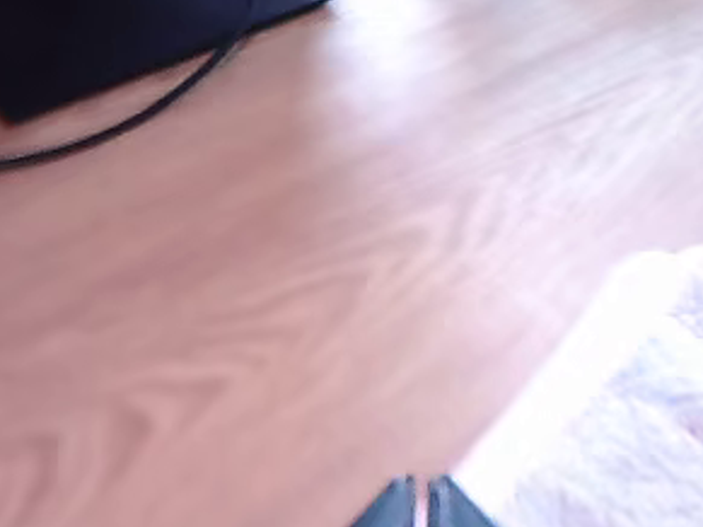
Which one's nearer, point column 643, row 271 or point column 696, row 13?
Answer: Point column 643, row 271.
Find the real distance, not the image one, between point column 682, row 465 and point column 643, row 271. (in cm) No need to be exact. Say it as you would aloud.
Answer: Nine centimetres.
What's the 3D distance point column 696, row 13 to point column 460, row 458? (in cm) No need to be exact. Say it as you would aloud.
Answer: Thirty-one centimetres.
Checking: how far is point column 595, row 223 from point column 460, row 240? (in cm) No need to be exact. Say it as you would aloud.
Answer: Six centimetres.
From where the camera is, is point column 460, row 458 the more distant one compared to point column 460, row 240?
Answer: No.
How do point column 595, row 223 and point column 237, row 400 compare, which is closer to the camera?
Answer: Point column 237, row 400.
